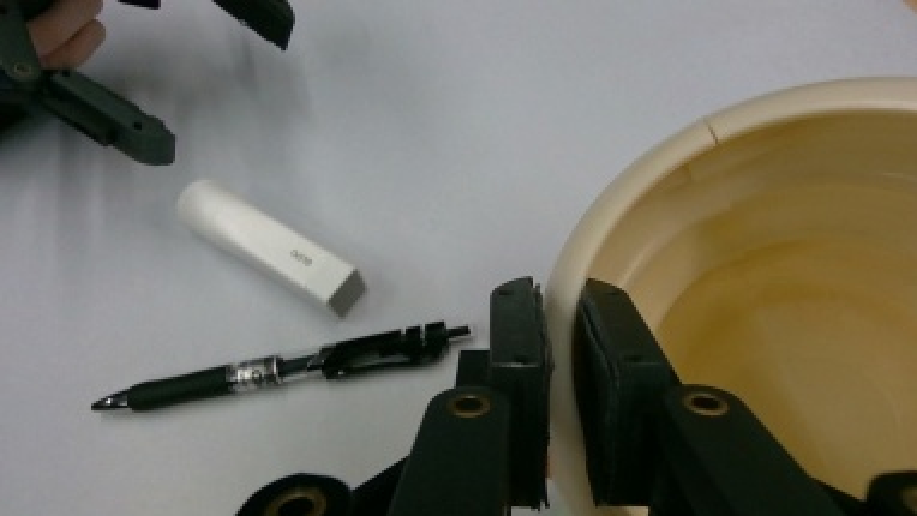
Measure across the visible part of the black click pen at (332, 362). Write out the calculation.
Real span ≈ 14.5 cm
Endpoints: (95, 410), (469, 335)
Span in pixels = √((469 - 95)² + (410 - 335)²) = 381 px
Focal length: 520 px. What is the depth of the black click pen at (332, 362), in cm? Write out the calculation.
Depth = focal length × real span / span in pixels = 520 × 14.5 / 381 = 19.8 cm
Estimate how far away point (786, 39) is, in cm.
28.5
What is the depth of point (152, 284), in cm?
23.1
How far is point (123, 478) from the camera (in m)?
0.192
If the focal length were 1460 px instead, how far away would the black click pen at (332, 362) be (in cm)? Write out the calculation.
Depth = focal length × real span / span in pixels = 1460 × 14.5 / 381 = 55.6 cm
